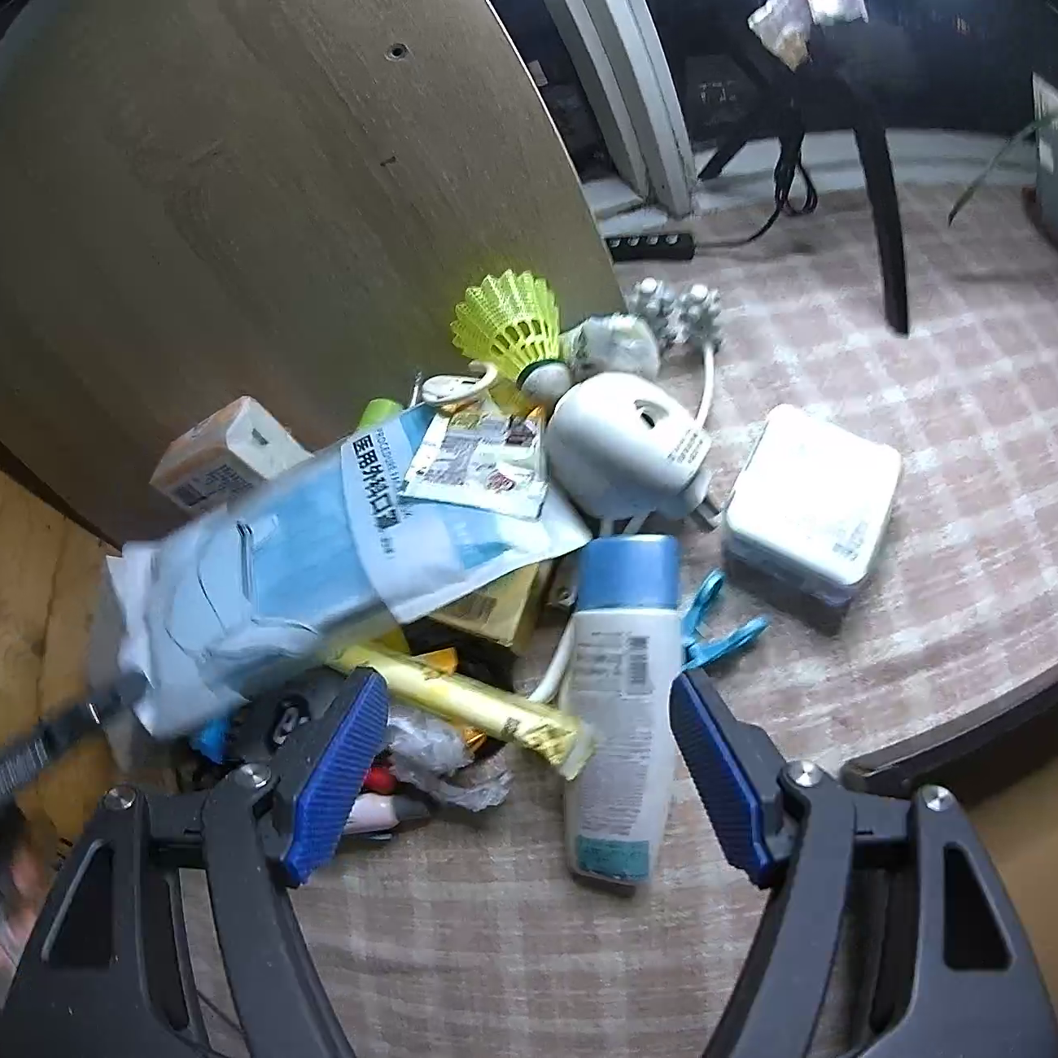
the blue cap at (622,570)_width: 3 cm.
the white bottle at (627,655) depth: 19 cm.
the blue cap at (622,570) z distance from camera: 20 cm.
